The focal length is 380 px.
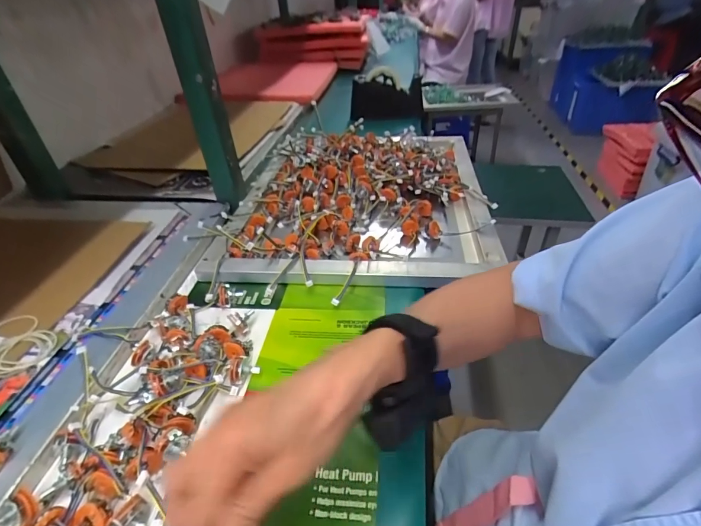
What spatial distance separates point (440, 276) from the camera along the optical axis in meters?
0.483

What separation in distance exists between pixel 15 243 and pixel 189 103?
0.391 metres

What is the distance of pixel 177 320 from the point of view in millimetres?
455

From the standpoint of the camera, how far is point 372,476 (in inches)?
12.21

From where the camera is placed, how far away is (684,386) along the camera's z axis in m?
0.208

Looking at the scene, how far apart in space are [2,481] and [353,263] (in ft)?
1.274

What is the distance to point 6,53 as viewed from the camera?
72.4cm

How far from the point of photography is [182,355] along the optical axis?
1.320 ft

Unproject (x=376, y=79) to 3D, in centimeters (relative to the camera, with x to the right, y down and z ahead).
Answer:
(7.1, -50.7, 104.7)

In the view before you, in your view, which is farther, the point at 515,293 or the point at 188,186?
the point at 188,186

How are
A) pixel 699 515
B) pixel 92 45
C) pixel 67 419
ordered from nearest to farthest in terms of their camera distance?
pixel 699 515 < pixel 67 419 < pixel 92 45

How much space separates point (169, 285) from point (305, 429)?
35.9 cm

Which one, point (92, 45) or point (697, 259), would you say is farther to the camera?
point (92, 45)

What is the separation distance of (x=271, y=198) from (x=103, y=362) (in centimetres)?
36.2

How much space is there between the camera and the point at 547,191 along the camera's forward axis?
123.6 cm

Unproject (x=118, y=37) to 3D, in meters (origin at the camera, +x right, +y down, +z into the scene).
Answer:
(-0.594, -0.577, 0.971)

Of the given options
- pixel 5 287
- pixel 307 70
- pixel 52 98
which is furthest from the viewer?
pixel 307 70

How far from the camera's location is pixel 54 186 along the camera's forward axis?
0.696m

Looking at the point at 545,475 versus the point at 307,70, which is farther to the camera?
the point at 307,70

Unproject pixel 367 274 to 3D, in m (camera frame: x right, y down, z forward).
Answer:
(0.022, 0.015, 0.492)

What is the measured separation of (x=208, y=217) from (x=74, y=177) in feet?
1.207

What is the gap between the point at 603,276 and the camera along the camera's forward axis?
27.9 cm

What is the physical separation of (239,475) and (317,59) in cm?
170.1
